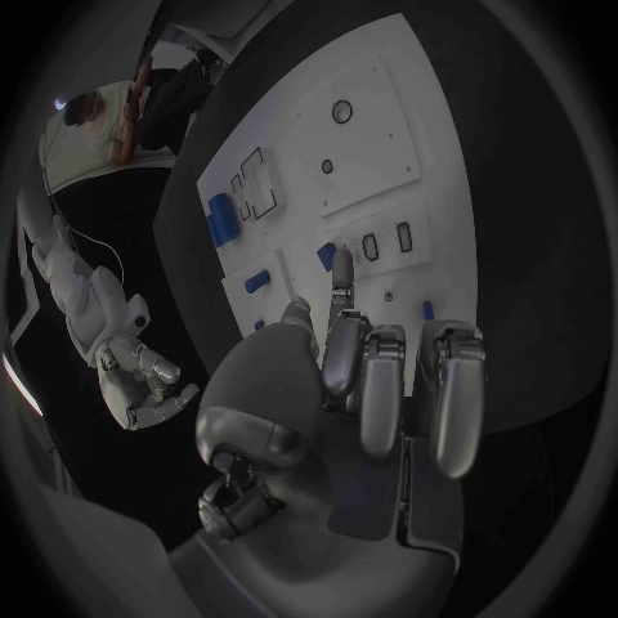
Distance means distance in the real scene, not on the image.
**Question:** Between point (354, 186) and point (383, 264), what's the distance? No need to be exact.
**Answer:** Approximately 72 millimeters.

**Question:** Point (392, 142) is less than 84 millimeters from camera, true? Reply YES or NO.
**Answer:** NO.

**Question:** Point (354, 186) or point (222, 243), which one's closer?
**Answer:** Point (354, 186).

**Question:** Given 300 millimeters, is point (314, 268) nearer the camera than that? Reply YES or NO.
**Answer:** YES.

**Question:** I want to know how far point (250, 180) is from the camera. No need to be exact.
**Answer:** Approximately 200 millimeters.

**Question:** what is distance of point (250, 216) to the camera
No need to be exact.
**Answer:** Approximately 232 millimeters.

**Question:** Is the separation between point (383, 264) and the camera under 400 millimeters? Reply YES or NO.
**Answer:** YES.

